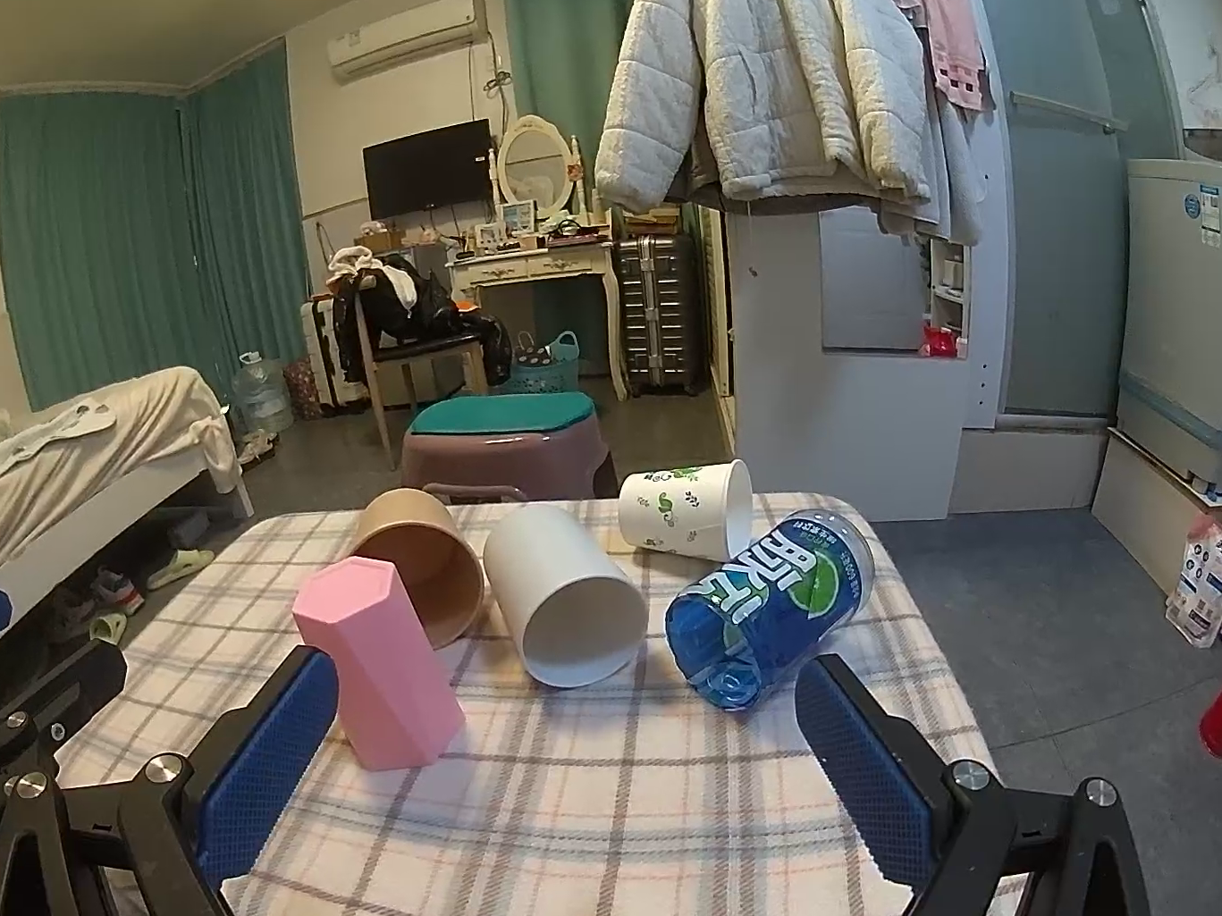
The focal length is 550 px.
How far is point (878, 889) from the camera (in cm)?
14.9
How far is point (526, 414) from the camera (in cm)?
87.7
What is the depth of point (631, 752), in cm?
24.1
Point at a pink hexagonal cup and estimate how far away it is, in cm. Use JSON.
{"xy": [398, 710], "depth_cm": 22.9}
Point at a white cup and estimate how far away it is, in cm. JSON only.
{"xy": [577, 617], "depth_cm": 29.2}
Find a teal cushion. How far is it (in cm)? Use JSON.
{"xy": [502, 412], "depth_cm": 89.9}
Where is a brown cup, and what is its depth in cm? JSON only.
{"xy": [408, 512], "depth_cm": 31.9}
